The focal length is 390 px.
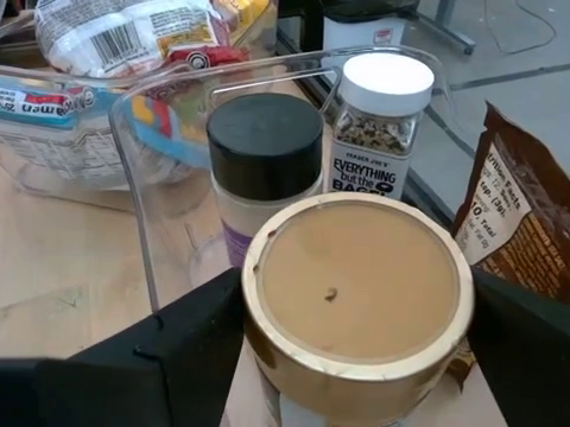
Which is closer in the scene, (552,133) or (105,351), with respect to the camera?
(105,351)

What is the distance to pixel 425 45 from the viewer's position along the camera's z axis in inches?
100.24

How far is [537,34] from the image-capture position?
2.688m

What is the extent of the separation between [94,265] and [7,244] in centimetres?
6.2

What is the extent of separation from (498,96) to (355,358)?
95.37 inches

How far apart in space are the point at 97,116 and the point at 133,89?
2.6 centimetres

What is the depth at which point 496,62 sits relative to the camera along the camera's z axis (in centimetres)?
237.1

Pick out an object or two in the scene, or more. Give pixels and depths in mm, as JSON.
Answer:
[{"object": "tan lid", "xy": [354, 285], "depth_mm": 97}, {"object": "brown bag", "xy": [538, 214], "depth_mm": 118}, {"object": "black-lidded jar", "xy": [266, 147], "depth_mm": 137}, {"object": "white-lidded seasoning jar", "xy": [382, 119], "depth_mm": 180}]

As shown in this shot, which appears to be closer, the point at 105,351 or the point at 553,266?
the point at 105,351

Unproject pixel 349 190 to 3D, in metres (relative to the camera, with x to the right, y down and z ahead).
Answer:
(0.036, -0.013, 0.212)

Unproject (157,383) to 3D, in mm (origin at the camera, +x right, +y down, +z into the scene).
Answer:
(-19, 26, 59)

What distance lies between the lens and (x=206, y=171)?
0.277m

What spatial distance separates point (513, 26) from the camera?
2.796 metres

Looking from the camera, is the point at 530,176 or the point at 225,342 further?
the point at 530,176

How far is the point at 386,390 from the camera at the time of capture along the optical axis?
8.1 centimetres

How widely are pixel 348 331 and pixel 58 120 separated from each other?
21.0 centimetres

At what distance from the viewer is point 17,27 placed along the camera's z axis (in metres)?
0.449

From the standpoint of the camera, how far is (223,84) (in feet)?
0.820
